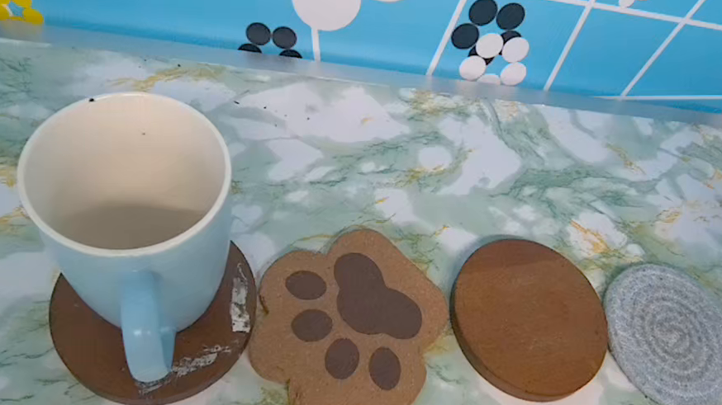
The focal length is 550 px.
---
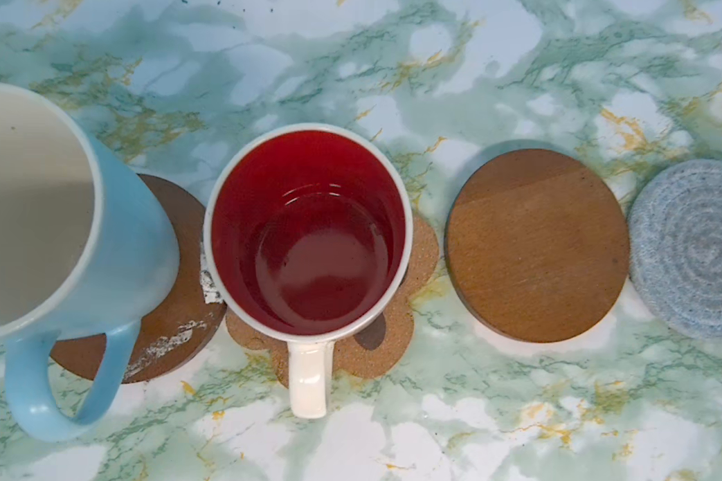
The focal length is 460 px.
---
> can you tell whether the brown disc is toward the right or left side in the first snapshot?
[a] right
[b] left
a
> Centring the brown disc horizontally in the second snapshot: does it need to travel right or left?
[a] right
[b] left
b
